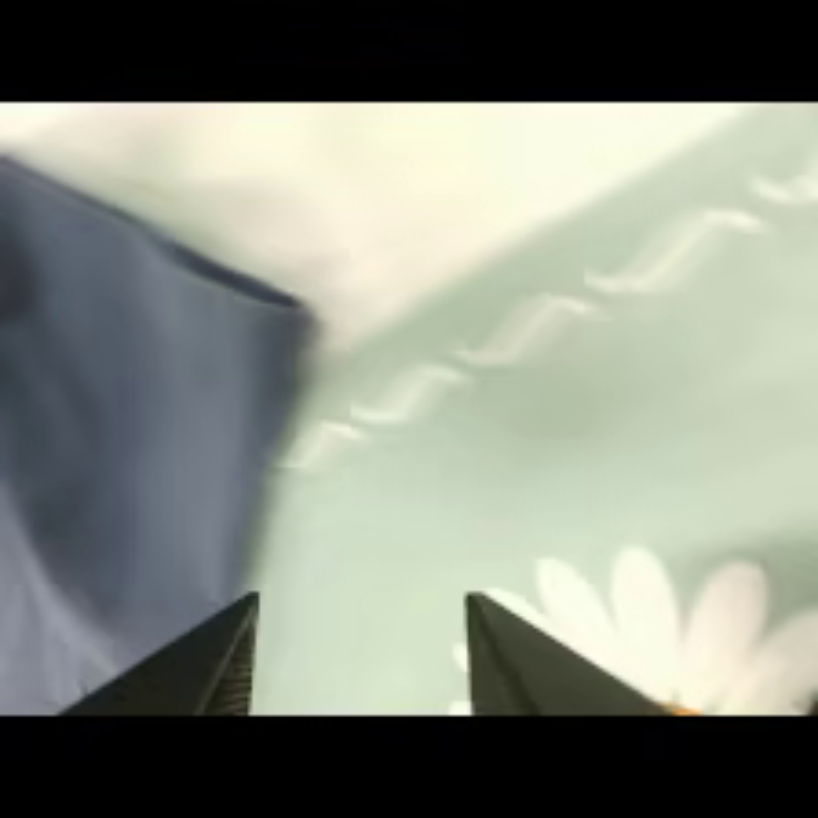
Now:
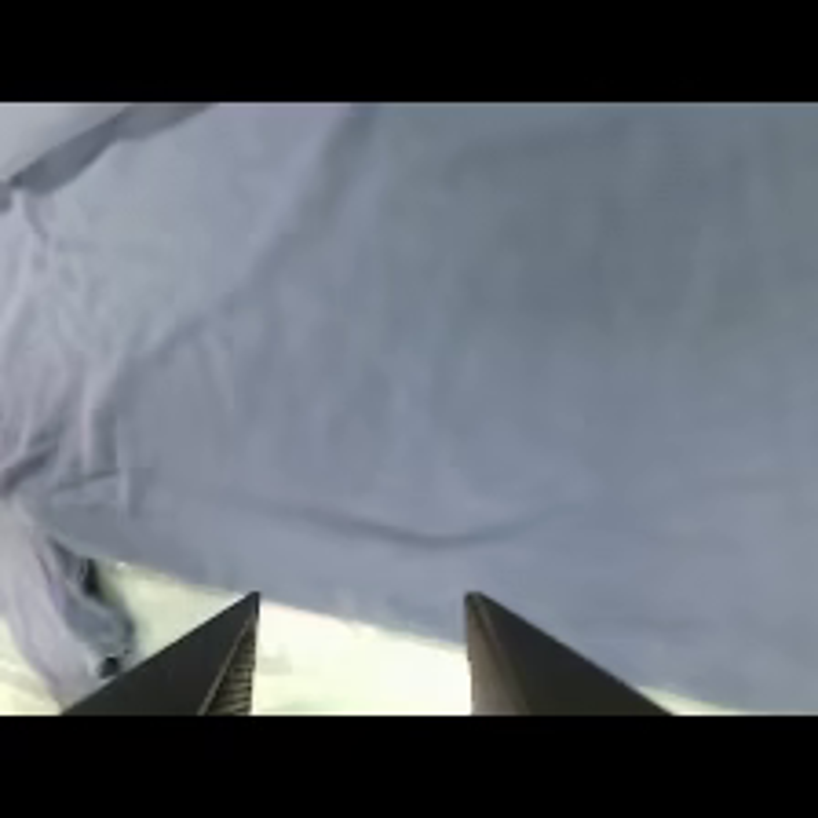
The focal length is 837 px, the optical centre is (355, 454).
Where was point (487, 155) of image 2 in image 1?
[116, 538]
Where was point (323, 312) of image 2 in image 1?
[64, 654]
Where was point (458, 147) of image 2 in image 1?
[97, 534]
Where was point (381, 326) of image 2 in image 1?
[105, 659]
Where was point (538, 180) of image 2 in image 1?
[151, 551]
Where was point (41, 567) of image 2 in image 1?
out of view
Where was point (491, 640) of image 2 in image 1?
on the gripper
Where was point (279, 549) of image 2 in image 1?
out of view
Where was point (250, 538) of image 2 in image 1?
out of view
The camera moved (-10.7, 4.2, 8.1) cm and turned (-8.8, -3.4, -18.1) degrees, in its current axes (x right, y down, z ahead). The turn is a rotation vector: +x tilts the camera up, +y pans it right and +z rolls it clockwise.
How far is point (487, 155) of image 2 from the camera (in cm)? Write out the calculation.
Match in image 1: (116, 538)
Lens distortion: small
Without the rotation = (116, 538) rotated by (8.8, 3.4, 18.1) degrees = (174, 341)
Shift in x = 174 - 487 = -313 px
Pixels from centre = 174 - 355 = -181 px
Depth = (focal length * move right - pixels from centre * move ahead) / shift = (837 * (-10.7) - (-181) * 8.1) / (-313) = (-8955.9 - (-1466.1)) / (-313) = -7489.8 / (-313) = 23.9 cm
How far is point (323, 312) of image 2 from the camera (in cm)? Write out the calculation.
Match in image 1: (64, 654)
Lens distortion: small
Without the rotation = (64, 654) rotated by (8.8, 3.4, 18.1) degrees = (96, 433)
Shift in x = 96 - 323 = -227 px
Pixels from centre = 96 - 355 = -259 px
Depth = (focal length * move right - pixels from centre * move ahead) / shift = (837 * (-10.7) - (-259) * 8.1) / (-227) = (-8955.9 - (-2097.9)) / (-227) = -6858 / (-227) = 30.2 cm
